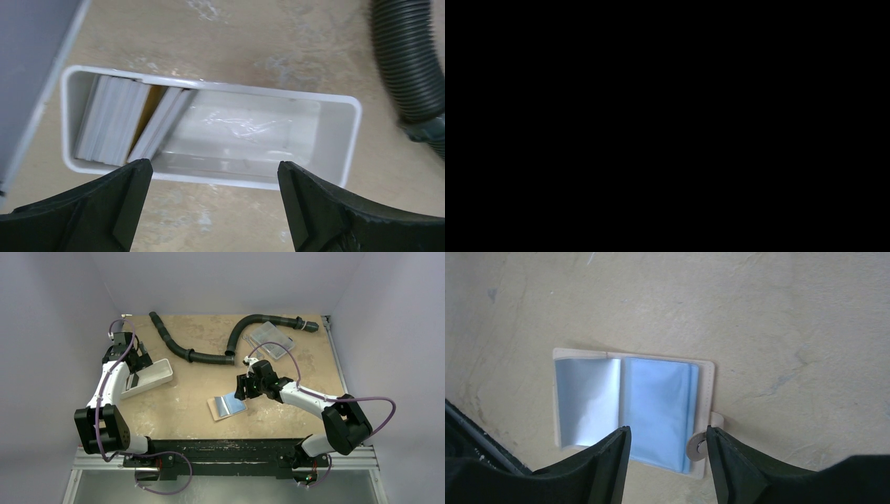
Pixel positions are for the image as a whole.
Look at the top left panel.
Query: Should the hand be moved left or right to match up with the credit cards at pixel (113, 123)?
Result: left
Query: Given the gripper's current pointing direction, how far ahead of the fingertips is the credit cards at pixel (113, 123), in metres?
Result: 0.059 metres from the fingertips.
